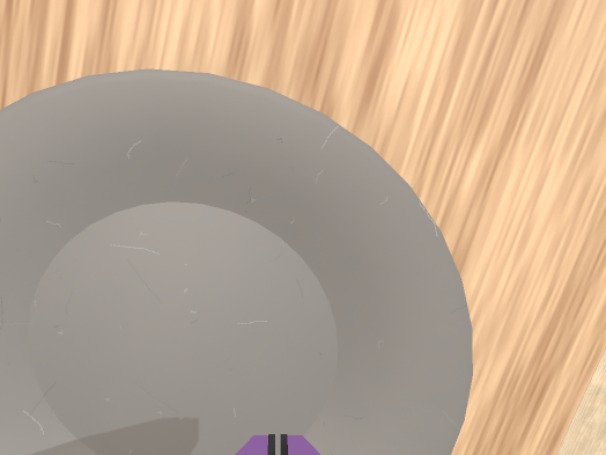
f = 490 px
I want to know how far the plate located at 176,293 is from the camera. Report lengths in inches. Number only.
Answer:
6.9
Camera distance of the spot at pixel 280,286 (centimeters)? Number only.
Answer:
17.7
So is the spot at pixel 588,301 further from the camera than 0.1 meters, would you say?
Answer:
Yes.
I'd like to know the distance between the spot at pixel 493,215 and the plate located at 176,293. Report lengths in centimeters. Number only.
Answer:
11.7
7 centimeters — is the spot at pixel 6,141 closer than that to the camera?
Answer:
No.
